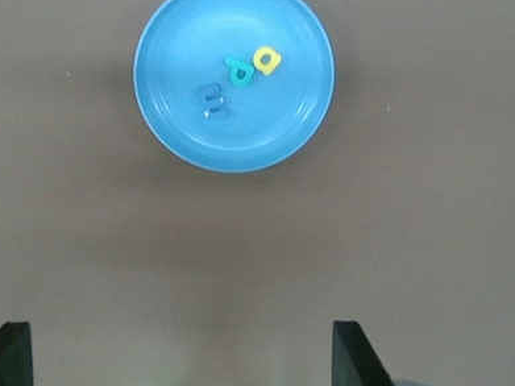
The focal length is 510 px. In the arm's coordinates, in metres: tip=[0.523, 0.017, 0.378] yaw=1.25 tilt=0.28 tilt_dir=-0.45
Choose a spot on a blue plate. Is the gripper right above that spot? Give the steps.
Blue plate: pixel (233, 69)
Spot straight below the gripper: (218, 67)
Offset right in the image ~ 0.015 m
Offset up in the image ~ 0.001 m
Image right, in the arm's axes = (cos(yaw), sin(yaw)) = (cos(1.25), sin(1.25)) = (0.315, 0.949)
Image up, in the arm's axes = (-sin(yaw), cos(yaw)) = (-0.949, 0.315)
Move = offset right * image right + offset up * image up = 0.015 * (0.315, 0.949) + 0.001 * (-0.949, 0.315) = (0.004, 0.015) m
Goal = tip + move = (0.523, 0.017) + (0.004, 0.015) = (0.527, 0.032) m
Distance to move = sqrt(0.004**2 + 0.015**2) = 0.016 m
Lined up (within 0.02 m)? 0.016 < 0.02, so yes
